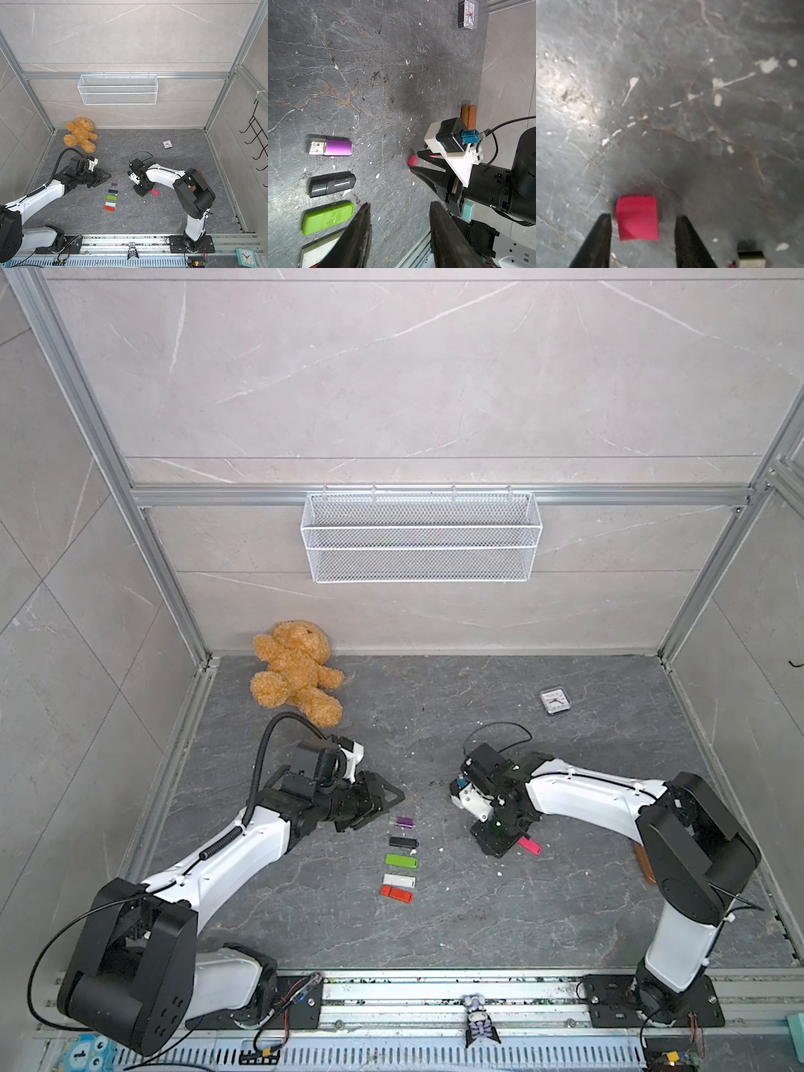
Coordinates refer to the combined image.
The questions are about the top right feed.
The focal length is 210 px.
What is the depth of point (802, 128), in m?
0.08
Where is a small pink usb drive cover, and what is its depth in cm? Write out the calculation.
Location: (638, 218)
Opposite edges: (616, 220), (658, 217)
Apparent size = sqrt((658 - 616)^2 + (220 - 217)^2) = 42 px
Actual size ≈ 1.9 cm
Depth = focal length * actual size / apparent size = 210 * 1.9 / 42 = 9.5 cm
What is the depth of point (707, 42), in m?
0.07
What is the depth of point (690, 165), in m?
0.09
